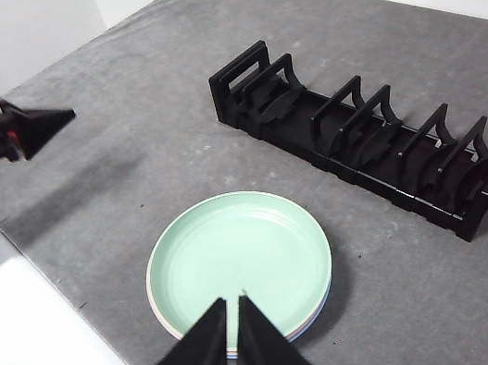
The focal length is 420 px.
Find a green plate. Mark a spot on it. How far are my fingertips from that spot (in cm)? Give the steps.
Where the fingertips would meet: pixel (233, 311), depth ≈ 12.3 cm
Green plate: pixel (253, 244), depth ≈ 49.4 cm
Ahead = object depth − fingertip depth = 49.4 − 12.3 = 37.1 cm
Right of the fingertips ≈ 2.6 cm
Down from the fingertips ≈ 1.0 cm
Distance = √(ahead² + right² + down²) = √(37.1² + 2.6² + 1.0²) = 37.2 cm
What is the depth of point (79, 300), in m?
0.51
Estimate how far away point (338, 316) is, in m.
0.44
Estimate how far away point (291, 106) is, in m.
0.64
